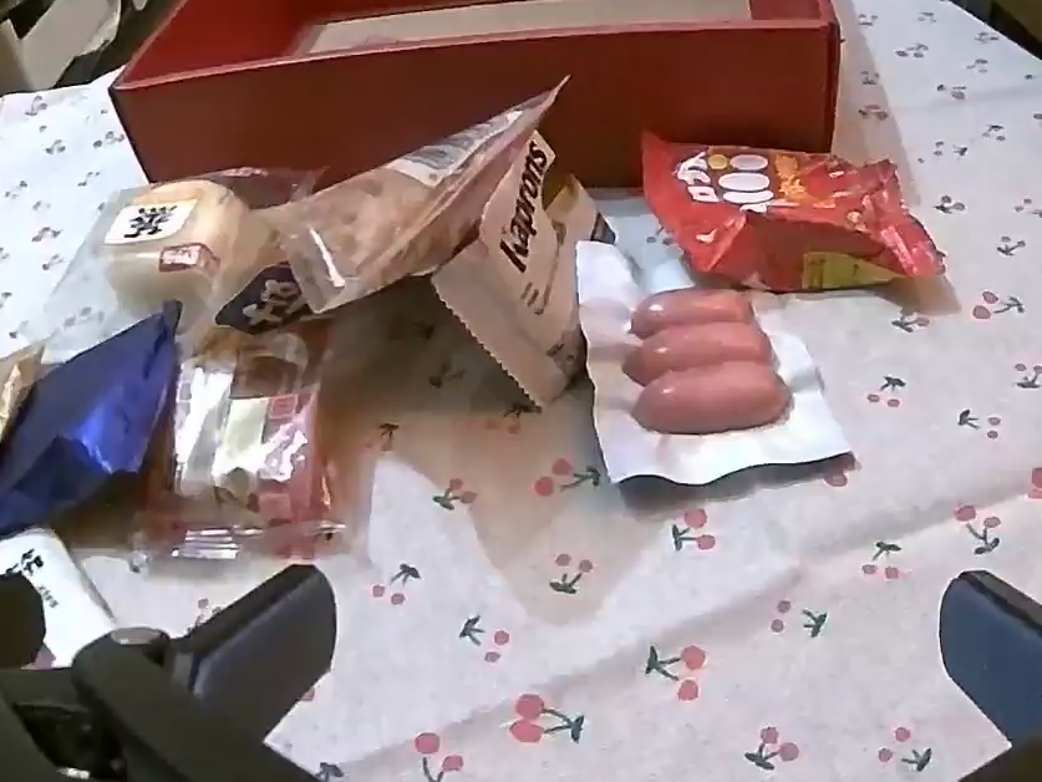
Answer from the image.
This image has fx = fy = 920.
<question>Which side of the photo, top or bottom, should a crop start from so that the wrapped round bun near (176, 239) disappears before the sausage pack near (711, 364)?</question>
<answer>top</answer>
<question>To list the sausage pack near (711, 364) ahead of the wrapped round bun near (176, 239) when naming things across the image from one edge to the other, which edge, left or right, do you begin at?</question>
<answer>right</answer>
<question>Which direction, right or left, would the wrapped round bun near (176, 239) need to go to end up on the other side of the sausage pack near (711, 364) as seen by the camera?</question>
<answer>right</answer>
